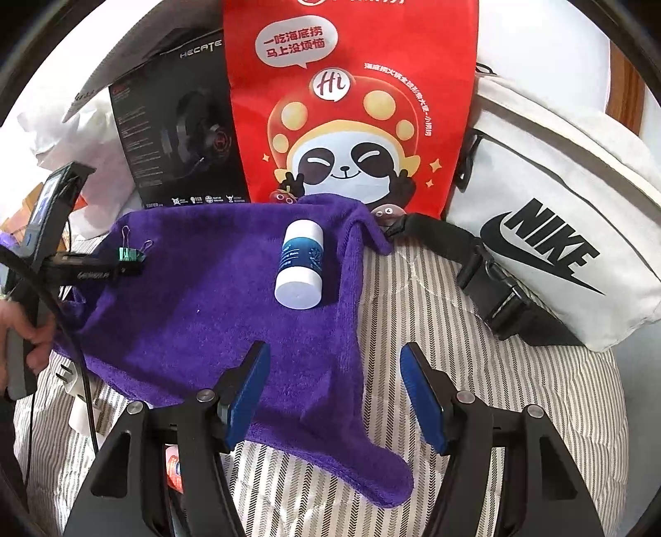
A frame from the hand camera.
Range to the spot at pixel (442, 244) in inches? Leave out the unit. 9.6
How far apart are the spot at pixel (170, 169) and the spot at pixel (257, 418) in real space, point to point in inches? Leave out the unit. 12.7
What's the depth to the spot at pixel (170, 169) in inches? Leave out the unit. 10.5
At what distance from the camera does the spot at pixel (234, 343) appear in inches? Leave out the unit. 7.2
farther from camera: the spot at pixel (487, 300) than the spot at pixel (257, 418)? yes
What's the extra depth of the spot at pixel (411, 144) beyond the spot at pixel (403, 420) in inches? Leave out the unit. 2.3
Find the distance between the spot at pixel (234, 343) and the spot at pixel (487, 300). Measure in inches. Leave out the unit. 8.3
